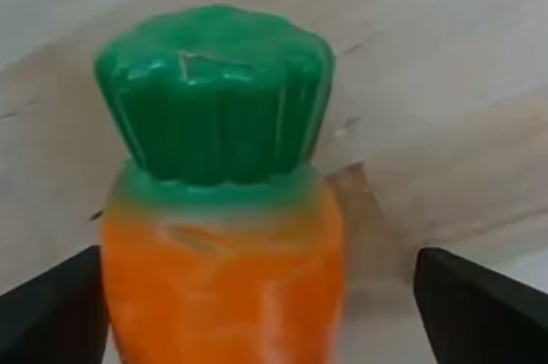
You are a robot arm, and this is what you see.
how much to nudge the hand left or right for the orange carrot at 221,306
0.9 centimetres left
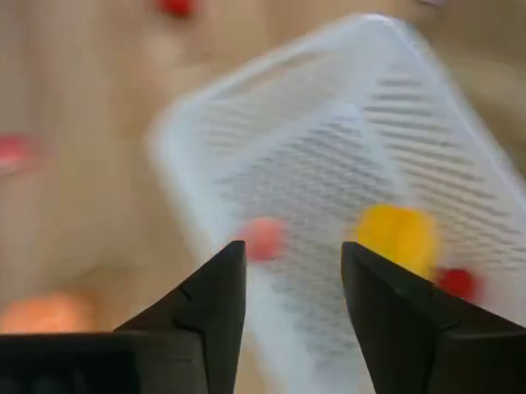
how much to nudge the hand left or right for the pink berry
1.4 centimetres left
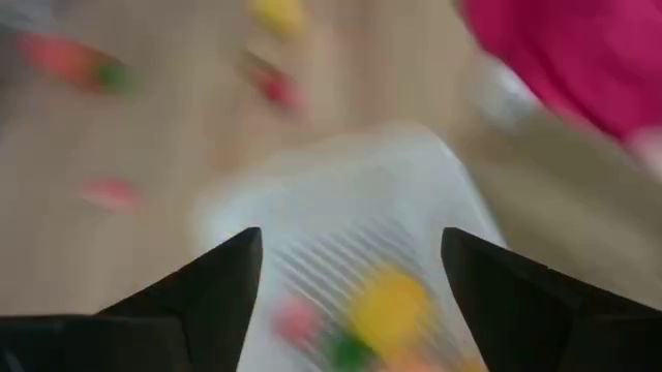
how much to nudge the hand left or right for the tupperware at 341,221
0.2 centimetres left
